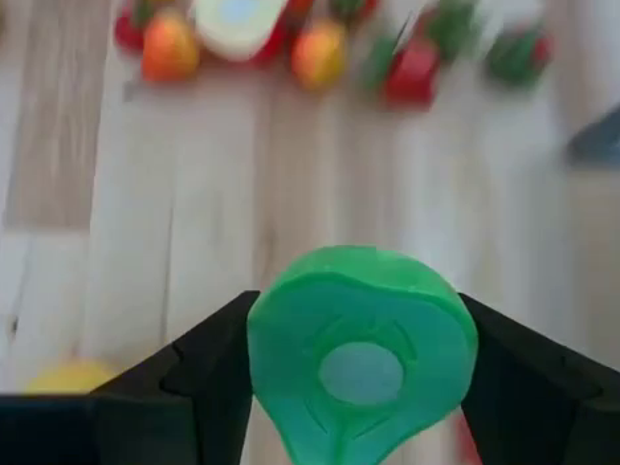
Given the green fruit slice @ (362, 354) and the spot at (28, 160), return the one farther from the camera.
That would be the spot at (28, 160).
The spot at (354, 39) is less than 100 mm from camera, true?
No
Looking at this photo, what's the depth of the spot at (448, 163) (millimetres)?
Approximately 242 mm.
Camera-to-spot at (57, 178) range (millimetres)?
Close to 235 mm.
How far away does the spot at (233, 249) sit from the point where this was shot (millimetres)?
Approximately 229 mm.
